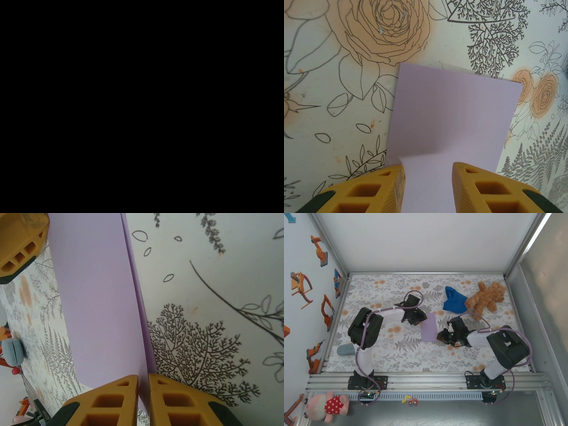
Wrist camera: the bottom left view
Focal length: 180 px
The paper near column 95, row 302 — depth? Measure in cm. Just the number.
Answer:
12
distance camera pixel column 57, row 315
Measure in cm. Just the number.
Answer:
18
Pixel column 105, row 419 and pixel column 144, row 389: which is further from the camera?
Answer:
pixel column 144, row 389
camera to pixel column 188, row 327 distance pls
Measure in cm. Just the number.
Answer:
7
Pixel column 179, row 393 vs pixel column 41, row 332, which is nearer the lens?
Answer:
pixel column 179, row 393
